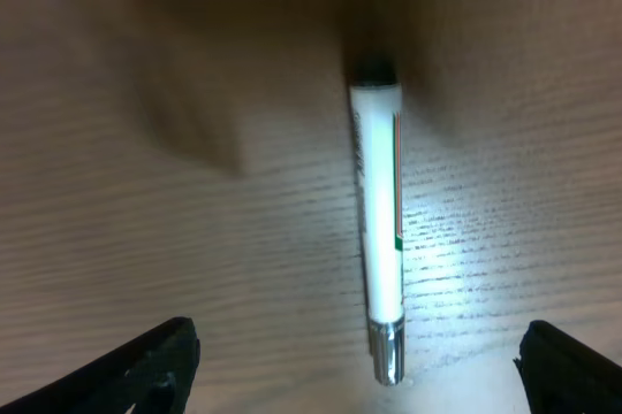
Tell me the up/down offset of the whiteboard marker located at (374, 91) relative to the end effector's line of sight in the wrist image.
up 0.05 meters
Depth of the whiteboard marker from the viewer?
0.11 meters
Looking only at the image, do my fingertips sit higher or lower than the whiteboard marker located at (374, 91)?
lower
